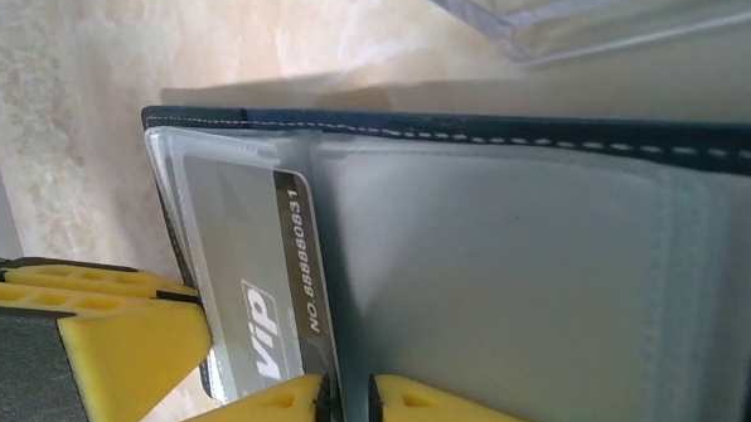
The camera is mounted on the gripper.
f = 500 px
Input: how much do we translate the arm in the plane at right angles to the fingers to target the grey card located at [247, 270]
A) right 2.4 cm, up 1.0 cm
B) left 2.4 cm, up 1.0 cm
Output: B
Input: Still short of the grey card located at [247, 270] after the jaws advance 7 cm straight ahead?
A) Yes
B) No
Output: B
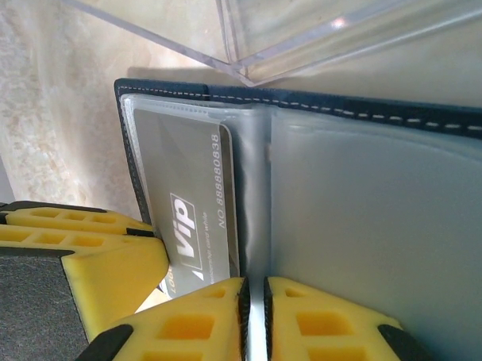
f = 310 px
Input: how much do we translate the arm in the plane at right angles to the fingers to target the silvery-grey credit card located at [187, 163]
A) right 2.1 cm, down 3.3 cm
B) right 2.1 cm, up 3.3 cm
C) left 2.1 cm, down 3.3 cm
D) left 2.1 cm, up 3.3 cm
Output: D
Input: Still short of the silvery-grey credit card located at [187, 163] after the jaws advance 0.9 cm straight ahead?
A) No
B) Yes
Output: B
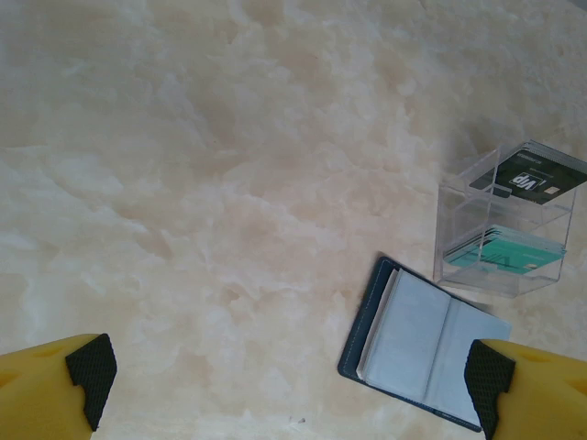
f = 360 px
Input: Still short of the teal card located at [503, 250] after the jaws advance 10 cm straight ahead?
A) No
B) Yes
Output: B
